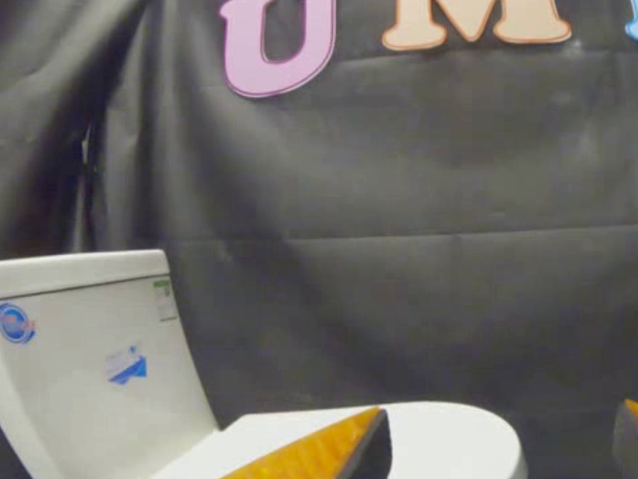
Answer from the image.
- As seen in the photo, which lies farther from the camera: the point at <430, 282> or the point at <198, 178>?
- The point at <198, 178>
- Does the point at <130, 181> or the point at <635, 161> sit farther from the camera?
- The point at <130, 181>
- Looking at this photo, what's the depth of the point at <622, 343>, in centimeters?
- 62.7 centimetres
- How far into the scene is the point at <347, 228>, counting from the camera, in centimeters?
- 83.8 centimetres
